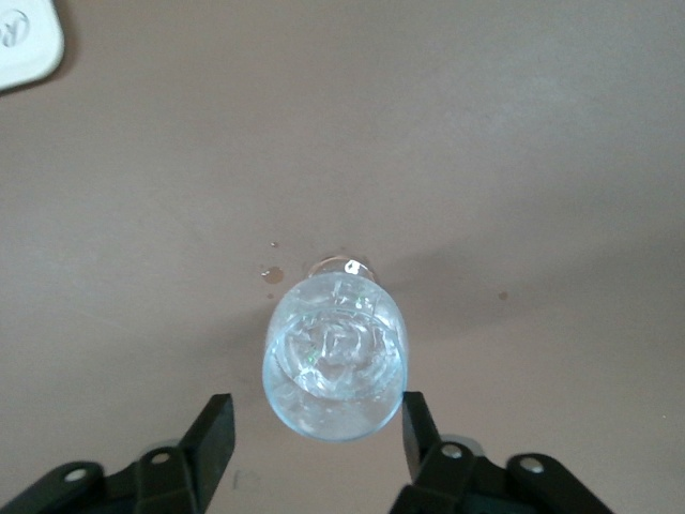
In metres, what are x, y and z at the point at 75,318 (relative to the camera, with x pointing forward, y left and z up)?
(0.385, 0.252, -0.056)

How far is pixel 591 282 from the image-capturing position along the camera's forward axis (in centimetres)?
37.1

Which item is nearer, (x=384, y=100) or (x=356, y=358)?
(x=356, y=358)

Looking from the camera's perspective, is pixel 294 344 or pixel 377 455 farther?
pixel 377 455

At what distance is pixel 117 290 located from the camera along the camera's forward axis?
0.38 m

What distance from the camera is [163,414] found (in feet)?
1.29

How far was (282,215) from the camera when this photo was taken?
0.37 metres

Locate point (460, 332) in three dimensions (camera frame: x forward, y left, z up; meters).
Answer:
(0.379, -0.106, -0.068)

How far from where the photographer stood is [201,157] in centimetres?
36.6

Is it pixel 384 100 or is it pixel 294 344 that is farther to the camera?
pixel 384 100

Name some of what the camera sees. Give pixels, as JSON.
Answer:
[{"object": "glass", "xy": [321, 421]}]

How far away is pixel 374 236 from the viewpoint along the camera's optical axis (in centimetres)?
37.1

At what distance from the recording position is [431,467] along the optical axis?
10.5 centimetres

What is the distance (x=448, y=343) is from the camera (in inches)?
14.96

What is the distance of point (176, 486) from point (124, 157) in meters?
0.35

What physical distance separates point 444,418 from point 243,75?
36.0cm

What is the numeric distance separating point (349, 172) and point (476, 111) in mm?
122

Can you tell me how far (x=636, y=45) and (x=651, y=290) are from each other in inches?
8.41
